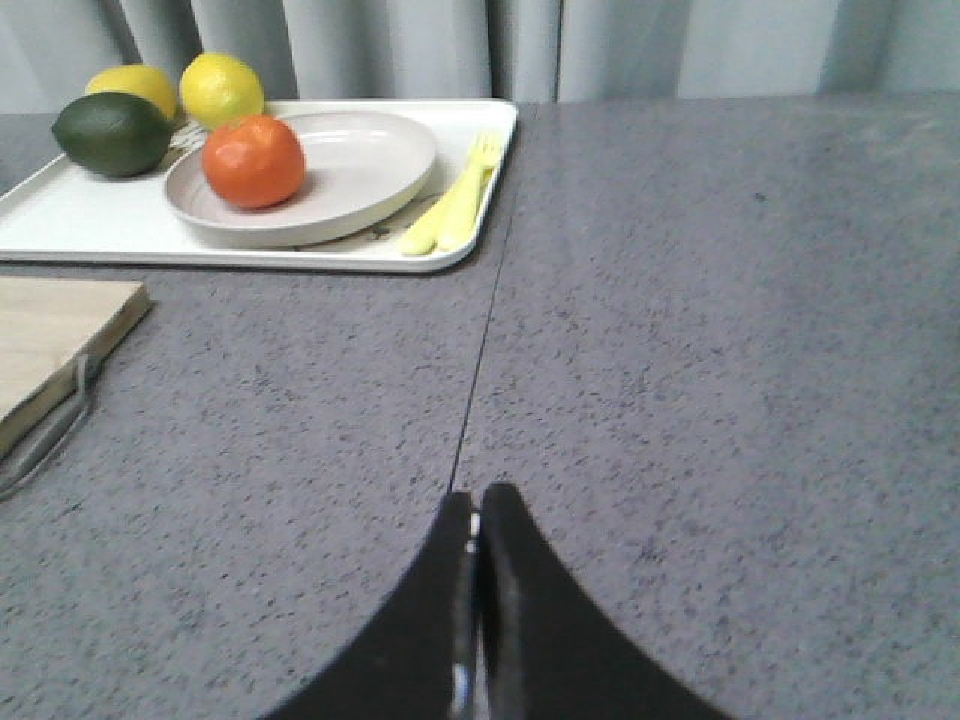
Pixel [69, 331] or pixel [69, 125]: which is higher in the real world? Pixel [69, 125].
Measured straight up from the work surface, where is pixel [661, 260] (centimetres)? 0.0 centimeters.
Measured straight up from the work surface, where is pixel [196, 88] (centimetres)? 5.4 centimeters.
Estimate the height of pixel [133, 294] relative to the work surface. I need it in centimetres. 1.6 centimeters.
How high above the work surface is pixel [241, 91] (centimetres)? 4.6 centimeters.
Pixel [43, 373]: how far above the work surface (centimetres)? 1.7 centimeters.
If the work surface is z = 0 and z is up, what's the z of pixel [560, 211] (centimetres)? 0.0 centimeters.
